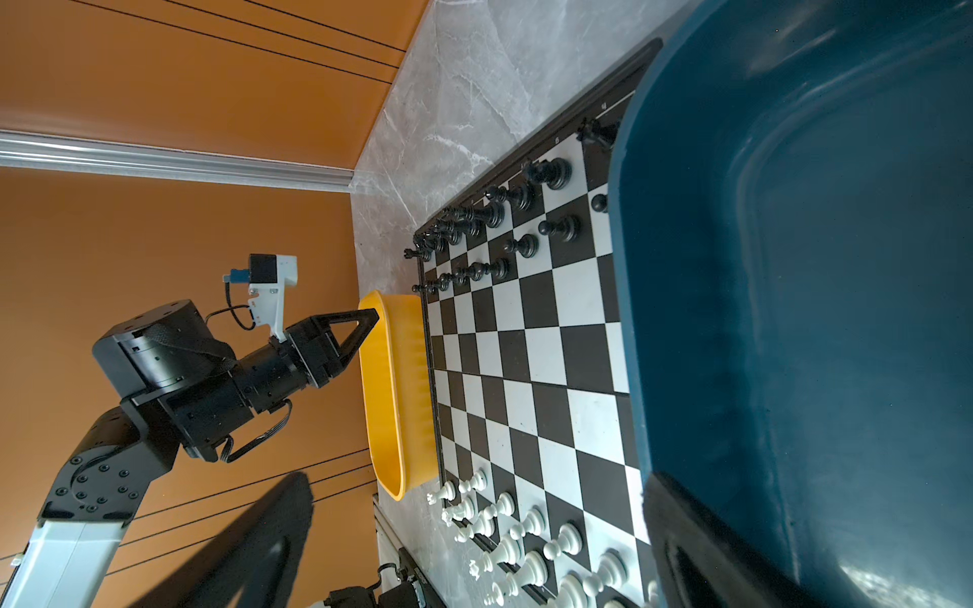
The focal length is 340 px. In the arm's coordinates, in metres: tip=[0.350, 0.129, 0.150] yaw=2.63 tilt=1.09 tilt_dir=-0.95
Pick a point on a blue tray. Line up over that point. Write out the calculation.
Blue tray: pixel (792, 178)
Spot straight below the gripper: (629, 428)
Offset right in the image: about 0.025 m
Offset up in the image: about 0.088 m
Image right, in the arm's axes = (cos(yaw), sin(yaw)) = (cos(2.63), sin(2.63)) = (-0.872, 0.490)
Image up, in the arm's axes = (-sin(yaw), cos(yaw)) = (-0.490, -0.872)
Move = offset right * image right + offset up * image up = 0.025 * (-0.872, 0.490) + 0.088 * (-0.490, -0.872) = (-0.065, -0.064) m
New position = tip + move = (0.350, 0.129) + (-0.065, -0.064) = (0.285, 0.065) m
Length of the move = sqrt((-0.065)^2 + (-0.064)^2) = 0.091 m
Lined up already (within 0.02 m)? 0.091 >= 0.02, so no
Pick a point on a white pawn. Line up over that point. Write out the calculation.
White pawn: pixel (565, 543)
Spot straight below the gripper: (629, 428)
Offset right in the image: about -0.068 m
Offset up in the image: about -0.107 m
Image right, in the arm's axes = (cos(yaw), sin(yaw)) = (cos(2.63), sin(2.63)) = (-0.872, 0.490)
Image up, in the arm's axes = (-sin(yaw), cos(yaw)) = (-0.490, -0.872)
Move = offset right * image right + offset up * image up = -0.068 * (-0.872, 0.490) + (-0.107) * (-0.490, -0.872) = (0.112, 0.060) m
New position = tip + move = (0.350, 0.129) + (0.112, 0.060) = (0.462, 0.189) m
Length of the move = sqrt(0.112^2 + 0.060^2) = 0.127 m
Lined up already (within 0.02 m)? 0.127 >= 0.02, so no
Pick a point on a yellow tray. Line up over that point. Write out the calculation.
Yellow tray: pixel (393, 349)
Spot straight below the gripper: (629, 428)
Offset right in the image: about -0.312 m
Offset up in the image: about -0.034 m, ignoring height (the point only appears above the landing spot because of the viewpoint)
Image right, in the arm's axes = (cos(yaw), sin(yaw)) = (cos(2.63), sin(2.63)) = (-0.872, 0.490)
Image up, in the arm's axes = (-sin(yaw), cos(yaw)) = (-0.490, -0.872)
Move = offset right * image right + offset up * image up = -0.312 * (-0.872, 0.490) + (-0.034) * (-0.490, -0.872) = (0.289, -0.123) m
New position = tip + move = (0.350, 0.129) + (0.289, -0.123) = (0.639, 0.006) m
Length of the move = sqrt(0.289^2 + (-0.123)^2) = 0.314 m
Lined up already (within 0.02 m)? 0.314 >= 0.02, so no
